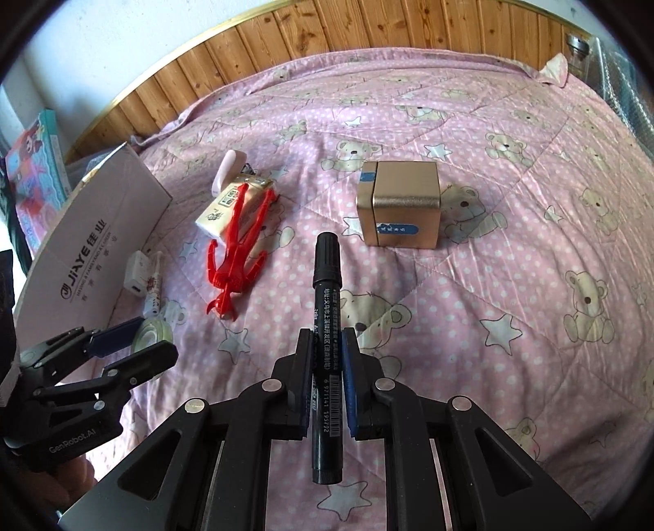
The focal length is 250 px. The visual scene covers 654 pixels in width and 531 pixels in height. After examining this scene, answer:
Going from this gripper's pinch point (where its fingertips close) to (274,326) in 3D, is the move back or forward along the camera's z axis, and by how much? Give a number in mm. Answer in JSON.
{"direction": "forward", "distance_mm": 39}

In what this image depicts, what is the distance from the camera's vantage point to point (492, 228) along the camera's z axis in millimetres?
159

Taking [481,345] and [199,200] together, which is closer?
[481,345]

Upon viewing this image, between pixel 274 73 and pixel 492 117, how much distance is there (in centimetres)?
47.6

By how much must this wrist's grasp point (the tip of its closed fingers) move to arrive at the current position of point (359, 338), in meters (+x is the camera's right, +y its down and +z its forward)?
(0.021, 0.004, 0.019)

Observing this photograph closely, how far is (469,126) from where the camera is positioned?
0.23 metres

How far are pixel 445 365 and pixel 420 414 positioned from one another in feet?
0.24

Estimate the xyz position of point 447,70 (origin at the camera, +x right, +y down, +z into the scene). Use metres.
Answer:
(0.264, -0.427, 0.359)

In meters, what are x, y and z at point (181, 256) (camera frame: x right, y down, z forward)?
(-0.153, -0.015, 0.240)

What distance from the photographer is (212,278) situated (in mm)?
183

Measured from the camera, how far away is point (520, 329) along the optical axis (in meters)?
0.12

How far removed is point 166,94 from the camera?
0.47m

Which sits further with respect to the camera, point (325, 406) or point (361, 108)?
point (361, 108)

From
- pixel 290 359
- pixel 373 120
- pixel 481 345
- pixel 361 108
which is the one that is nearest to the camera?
pixel 290 359

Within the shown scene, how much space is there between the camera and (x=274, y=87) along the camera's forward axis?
0.46 m

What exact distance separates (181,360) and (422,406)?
7.18 inches

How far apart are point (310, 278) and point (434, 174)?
11.2 cm

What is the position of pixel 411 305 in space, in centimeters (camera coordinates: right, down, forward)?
(5.5, 2.2, 14.9)

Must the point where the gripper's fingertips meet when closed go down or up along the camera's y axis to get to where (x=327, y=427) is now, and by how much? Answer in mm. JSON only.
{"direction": "down", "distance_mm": 32}

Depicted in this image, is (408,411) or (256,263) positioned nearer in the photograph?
(408,411)

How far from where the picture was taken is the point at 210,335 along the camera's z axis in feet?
0.58

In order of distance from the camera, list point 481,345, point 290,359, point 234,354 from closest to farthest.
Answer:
point 290,359
point 481,345
point 234,354

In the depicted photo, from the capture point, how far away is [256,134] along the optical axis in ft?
1.13

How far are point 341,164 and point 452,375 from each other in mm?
215

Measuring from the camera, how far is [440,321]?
0.14 metres

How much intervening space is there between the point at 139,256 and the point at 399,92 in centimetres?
43.8

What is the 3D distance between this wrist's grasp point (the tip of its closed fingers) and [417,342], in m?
0.06
